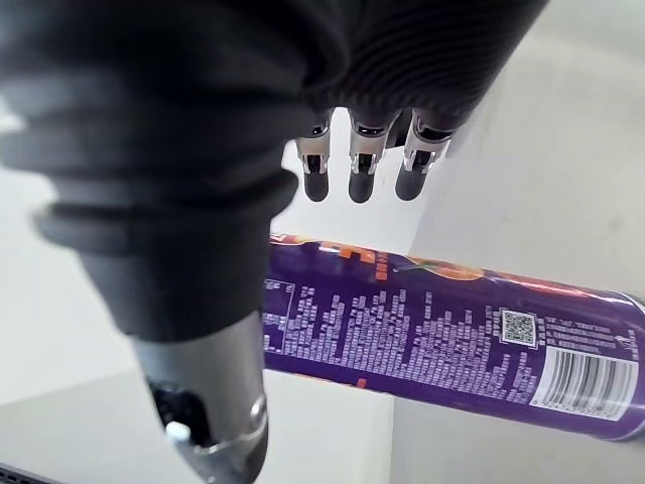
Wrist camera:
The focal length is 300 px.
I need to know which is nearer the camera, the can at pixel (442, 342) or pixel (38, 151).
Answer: pixel (38, 151)
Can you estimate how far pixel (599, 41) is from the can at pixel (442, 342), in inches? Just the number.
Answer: 9.2
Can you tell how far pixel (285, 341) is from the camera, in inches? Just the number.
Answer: 4.5
